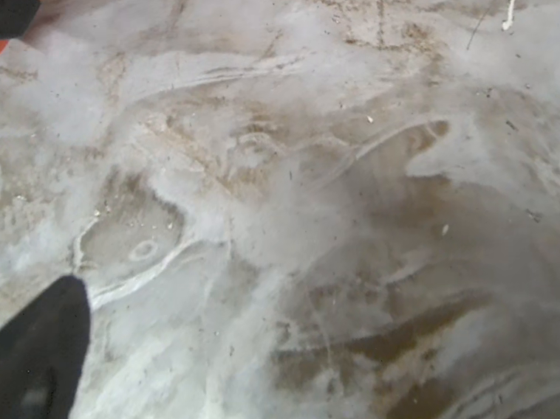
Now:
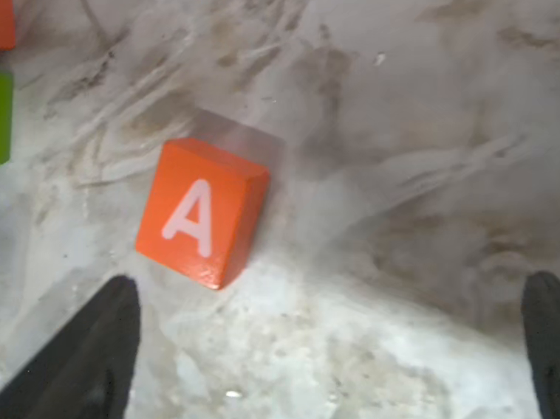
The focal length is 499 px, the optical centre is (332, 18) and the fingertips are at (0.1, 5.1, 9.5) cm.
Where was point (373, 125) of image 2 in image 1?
[202, 27]
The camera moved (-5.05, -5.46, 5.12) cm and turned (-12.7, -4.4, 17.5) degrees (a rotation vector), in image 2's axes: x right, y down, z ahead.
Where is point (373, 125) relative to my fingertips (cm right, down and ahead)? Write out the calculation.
Same point in image 1: (202, 27)
Lens distortion: small
Corrected for the turn = (202, 27) rotated by (12.7, 4.4, -17.5) degrees = (232, -49)
Parallax in y = -49 - 125 = -174 px
Pixels from centre = -49 - 18 = -67 px
Depth = (focal length * move down - pixels from centre * move ahead) / parallax = (499 * (-5.46) - (-67) * 5.12) / (-174) = (-2724.54 - (-343.04)) / (-174) = -2381.5 / (-174) = 13.7 cm
Right of the camera ≈ 1.1 cm
Down from the camera ≈ 2.7 cm
Offset = (right, down, depth) - fingertips = (1.1, 2.7, 13.7) - (0.1, 5.1, 9.5) = (1.0, -2.4, 4.2) cm
Between the fingers? no
